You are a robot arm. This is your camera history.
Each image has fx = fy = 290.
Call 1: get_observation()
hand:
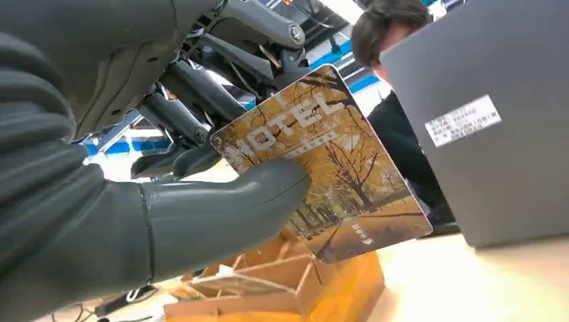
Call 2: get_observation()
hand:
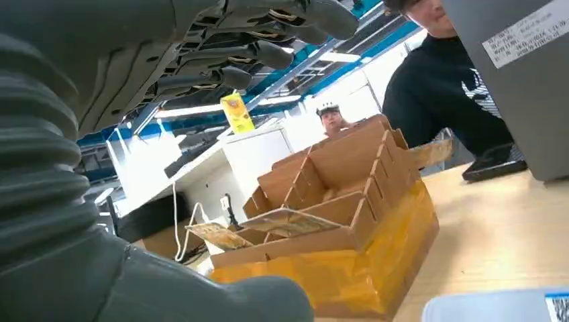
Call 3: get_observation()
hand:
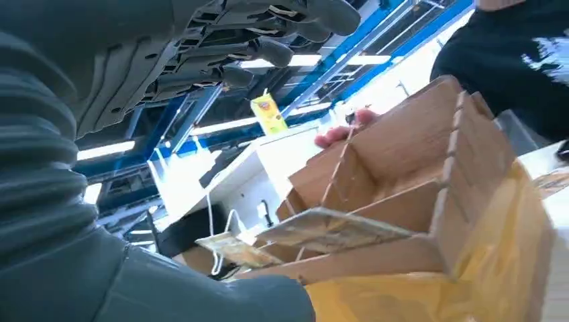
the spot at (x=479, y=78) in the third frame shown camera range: 23.1 in.
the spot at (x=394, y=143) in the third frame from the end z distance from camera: 28.3 in.
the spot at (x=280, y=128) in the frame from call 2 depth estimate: 29.0 in.
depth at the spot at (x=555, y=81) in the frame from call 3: 19.9 in.
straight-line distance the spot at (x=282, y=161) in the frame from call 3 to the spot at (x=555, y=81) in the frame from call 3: 19.9 in.
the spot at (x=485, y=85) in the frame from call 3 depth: 22.9 in.
